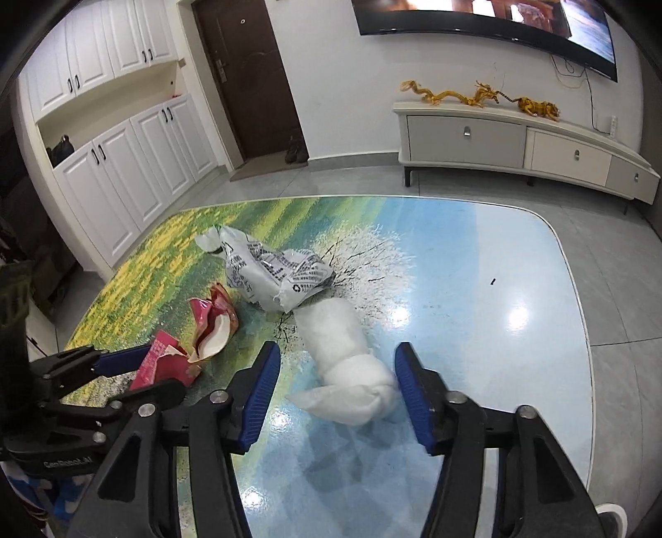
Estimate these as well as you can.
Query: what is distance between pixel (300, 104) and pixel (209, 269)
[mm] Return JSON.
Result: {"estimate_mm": 1440}
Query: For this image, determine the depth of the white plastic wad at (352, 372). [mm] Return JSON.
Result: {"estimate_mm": 107}
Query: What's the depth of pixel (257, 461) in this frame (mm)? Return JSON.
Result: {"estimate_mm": 108}
